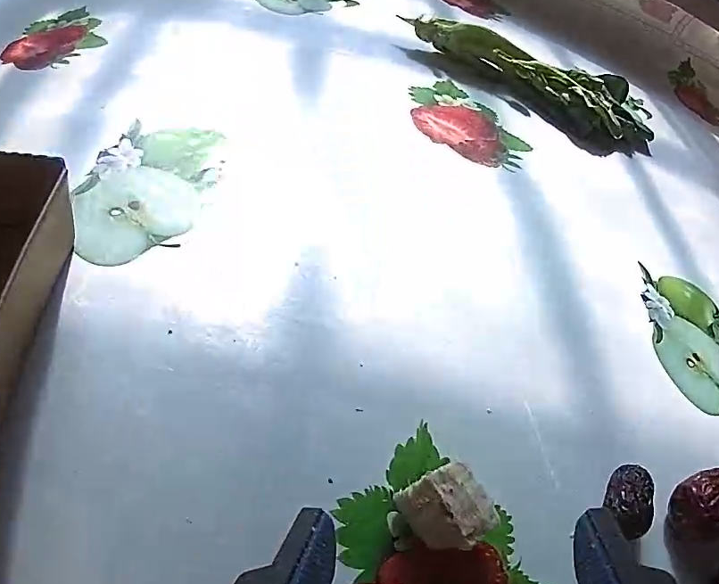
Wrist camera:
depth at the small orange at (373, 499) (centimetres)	not in the image
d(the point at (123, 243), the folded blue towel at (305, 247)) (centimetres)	not found
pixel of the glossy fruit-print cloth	(367, 274)
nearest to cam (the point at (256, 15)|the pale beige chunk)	pale beige chunk
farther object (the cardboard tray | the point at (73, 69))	point at (73, 69)
